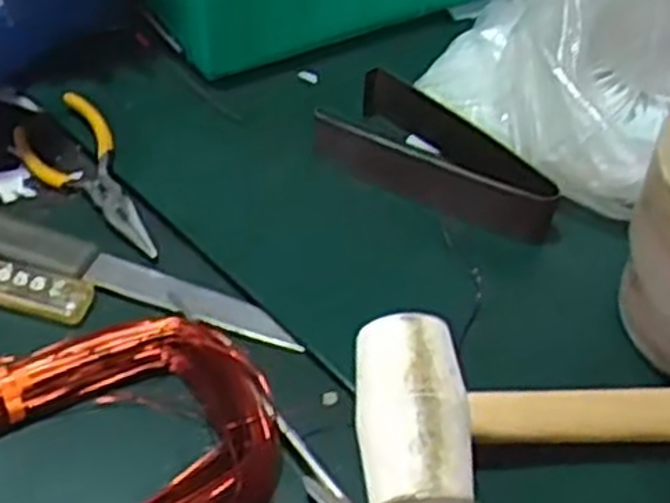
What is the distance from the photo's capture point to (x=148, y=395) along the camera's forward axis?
0.414 metres

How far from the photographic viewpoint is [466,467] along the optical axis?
0.361 m

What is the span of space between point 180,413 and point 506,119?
241 millimetres

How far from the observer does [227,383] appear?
1.308ft

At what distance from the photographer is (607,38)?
56.7 centimetres

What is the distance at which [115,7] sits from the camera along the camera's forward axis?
59.6 centimetres

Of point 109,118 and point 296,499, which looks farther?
point 109,118

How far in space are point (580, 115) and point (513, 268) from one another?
0.091m

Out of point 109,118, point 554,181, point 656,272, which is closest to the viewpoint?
point 656,272

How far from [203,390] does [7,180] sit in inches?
7.54

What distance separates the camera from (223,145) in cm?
53.5

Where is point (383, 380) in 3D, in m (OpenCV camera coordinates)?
(0.020, 0.053, 0.381)

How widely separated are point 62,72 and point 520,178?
283 mm

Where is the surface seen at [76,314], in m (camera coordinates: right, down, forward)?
(-0.122, 0.030, 0.441)

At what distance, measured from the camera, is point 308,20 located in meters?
0.580

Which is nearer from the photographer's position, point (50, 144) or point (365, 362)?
point (365, 362)

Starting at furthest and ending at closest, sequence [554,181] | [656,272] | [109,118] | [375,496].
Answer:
1. [109,118]
2. [554,181]
3. [656,272]
4. [375,496]

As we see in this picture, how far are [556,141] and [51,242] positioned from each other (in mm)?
263

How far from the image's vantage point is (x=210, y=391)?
0.402 m

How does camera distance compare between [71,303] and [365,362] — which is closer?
[365,362]

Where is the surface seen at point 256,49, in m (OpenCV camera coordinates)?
(-0.048, -0.124, 0.572)

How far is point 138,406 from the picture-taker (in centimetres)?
40.9

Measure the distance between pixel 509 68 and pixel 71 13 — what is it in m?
0.270
